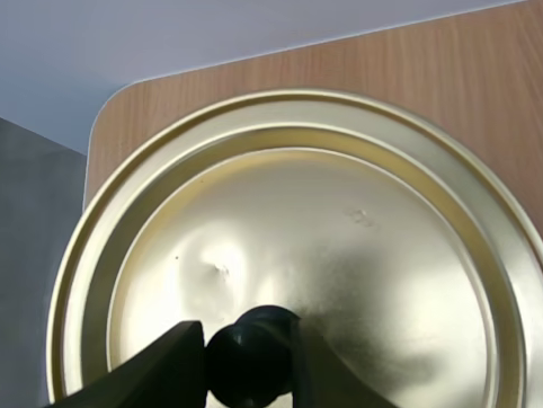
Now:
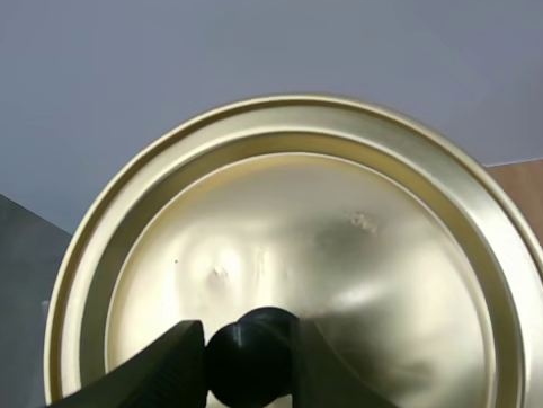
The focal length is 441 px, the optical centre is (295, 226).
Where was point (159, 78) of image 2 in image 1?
out of view
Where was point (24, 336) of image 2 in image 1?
[31, 237]
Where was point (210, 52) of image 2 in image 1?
out of view
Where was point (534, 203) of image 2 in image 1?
out of view
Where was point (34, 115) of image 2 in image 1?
out of view
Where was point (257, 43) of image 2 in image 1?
out of view
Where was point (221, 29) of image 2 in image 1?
out of view
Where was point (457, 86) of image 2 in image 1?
out of view
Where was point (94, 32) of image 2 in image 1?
out of view
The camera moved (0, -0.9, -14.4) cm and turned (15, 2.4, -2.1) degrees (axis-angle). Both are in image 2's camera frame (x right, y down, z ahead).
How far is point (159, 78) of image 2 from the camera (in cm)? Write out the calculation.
In image 1: out of view, so can't triangulate
Depth by eye ≈ 32.4 cm
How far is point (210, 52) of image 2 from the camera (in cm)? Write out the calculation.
In image 1: out of view, so can't triangulate
Depth by eye ≈ 30.4 cm
